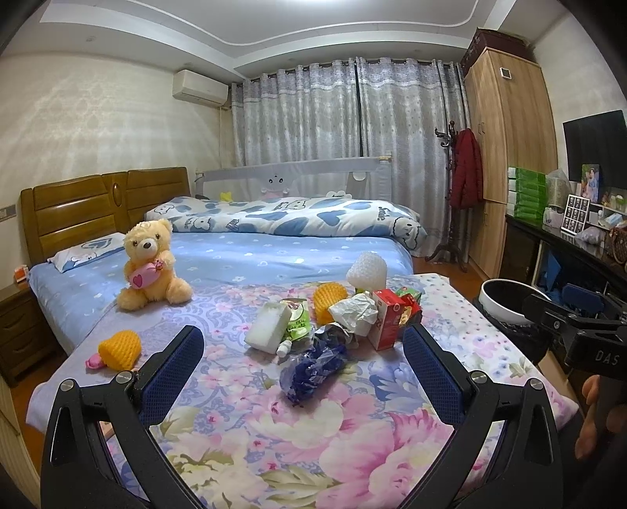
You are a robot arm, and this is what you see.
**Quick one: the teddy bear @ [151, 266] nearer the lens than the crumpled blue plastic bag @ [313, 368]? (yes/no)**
No

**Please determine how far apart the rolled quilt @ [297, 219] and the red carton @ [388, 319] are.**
1.046 metres

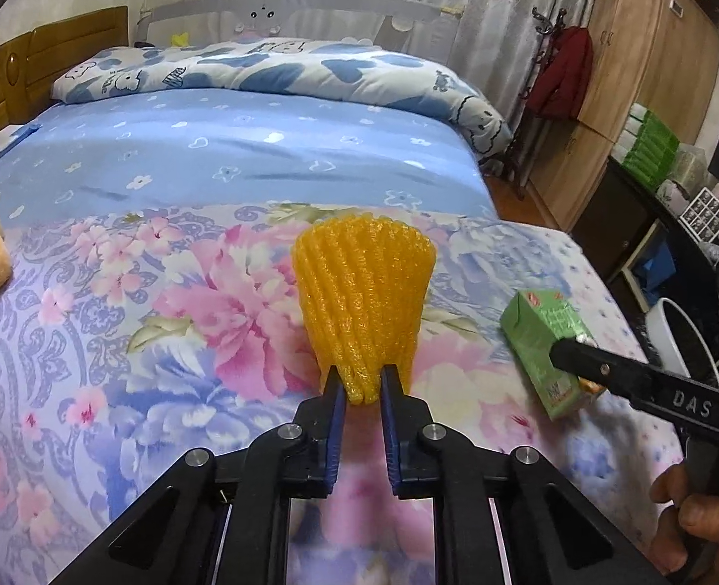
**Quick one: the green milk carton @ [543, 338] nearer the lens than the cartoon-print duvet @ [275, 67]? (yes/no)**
Yes

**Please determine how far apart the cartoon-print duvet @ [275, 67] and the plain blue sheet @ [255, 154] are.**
0.551 metres

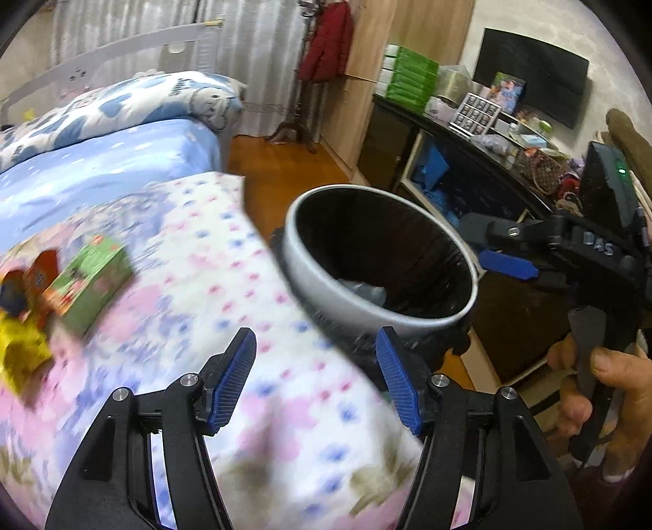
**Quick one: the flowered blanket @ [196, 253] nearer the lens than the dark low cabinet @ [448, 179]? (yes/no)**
Yes

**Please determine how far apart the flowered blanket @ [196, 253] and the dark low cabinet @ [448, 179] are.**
0.987 metres

